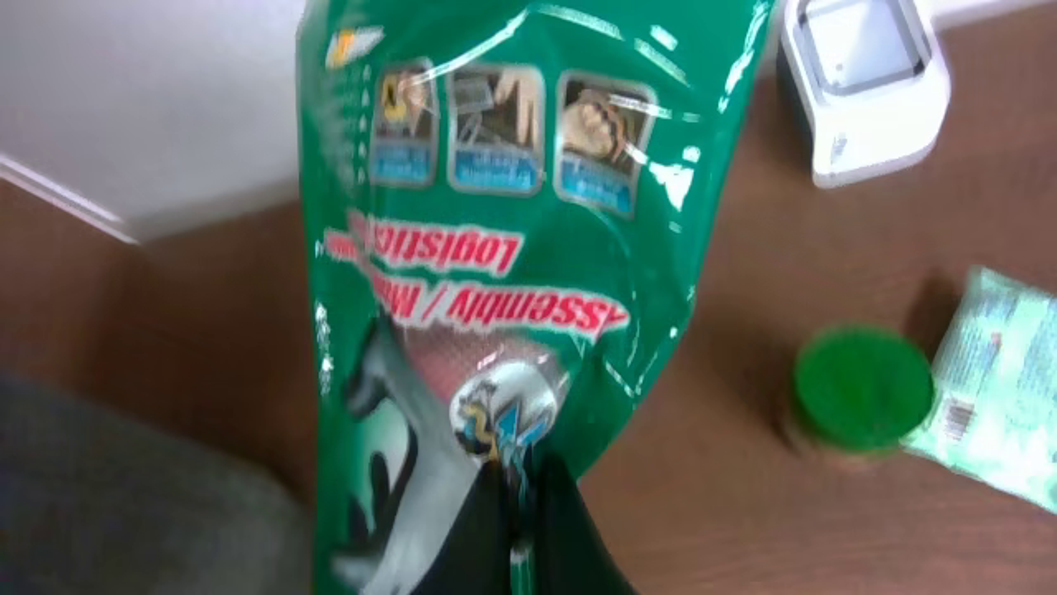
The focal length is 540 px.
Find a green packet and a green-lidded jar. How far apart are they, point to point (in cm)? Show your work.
Green packet: at (988, 430), depth ≈ 30.4 cm
Green-lidded jar: at (864, 397), depth ≈ 28.0 cm
Offset in the image plane ≈ 9.0 cm
Depth offset = 30.4 − 28.0 = 2.4 cm
Straight-line distance = √(offset in the image plane² + depth offset²) = √(9.0² + 2.4²) = 9.3 cm
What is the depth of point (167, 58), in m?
0.483
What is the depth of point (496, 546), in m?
0.065
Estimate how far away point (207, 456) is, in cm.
33.9
